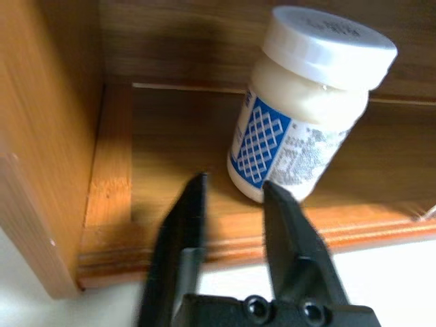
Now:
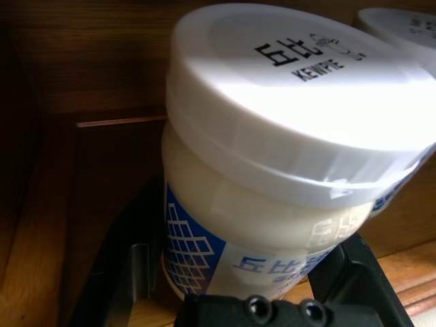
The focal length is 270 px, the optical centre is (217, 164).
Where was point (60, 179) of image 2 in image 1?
[123, 119]
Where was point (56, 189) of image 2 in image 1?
[121, 125]
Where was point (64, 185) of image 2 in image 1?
[127, 124]
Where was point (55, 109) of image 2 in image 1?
[118, 69]
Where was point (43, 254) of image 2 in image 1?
[116, 163]
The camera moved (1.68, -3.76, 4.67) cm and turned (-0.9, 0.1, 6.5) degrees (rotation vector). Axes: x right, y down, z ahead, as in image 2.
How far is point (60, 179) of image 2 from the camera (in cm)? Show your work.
In image 1: (123, 119)
Lens distortion: small
Without the rotation = (123, 119) rotated by (0.9, -0.1, -6.5) degrees = (117, 126)
Parallax in x = 117 - 60 = 57 px
Pixels from centre = 117 - 217 = -100 px
Depth = (focal length * move right - pixels from centre * move ahead) / parallax = (270 * 1.68 - (-100) * 4.67) / 57 = (453.6 - (-467)) / 57 = 920.6 / 57 = 16.2 cm
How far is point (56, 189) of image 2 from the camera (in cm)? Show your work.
In image 1: (121, 125)
Lens distortion: small
Without the rotation = (121, 125) rotated by (0.9, -0.1, -6.5) degrees = (116, 132)
Parallax in x = 116 - 56 = 60 px
Pixels from centre = 116 - 217 = -101 px
Depth = (focal length * move right - pixels from centre * move ahead) / parallax = (270 * 1.68 - (-101) * 4.67) / 60 = (453.6 - (-471.67)) / 60 = 925.27 / 60 = 15.4 cm
